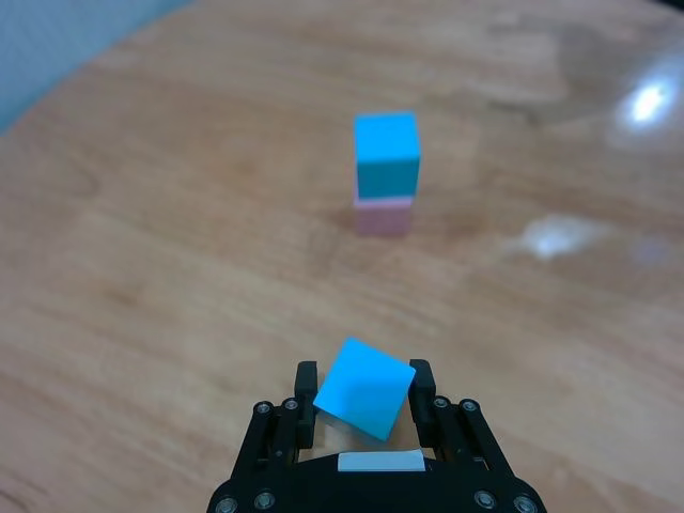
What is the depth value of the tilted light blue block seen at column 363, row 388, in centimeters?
Roughly 14.9 cm from the viewpoint.

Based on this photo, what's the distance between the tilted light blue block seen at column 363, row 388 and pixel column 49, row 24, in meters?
~0.364 m

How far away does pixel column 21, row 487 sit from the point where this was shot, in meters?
About 0.194 m.

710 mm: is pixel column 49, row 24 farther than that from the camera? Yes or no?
No

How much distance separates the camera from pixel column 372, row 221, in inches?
Around 9.1 in.

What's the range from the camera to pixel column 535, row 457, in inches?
Estimated at 7.2 in.

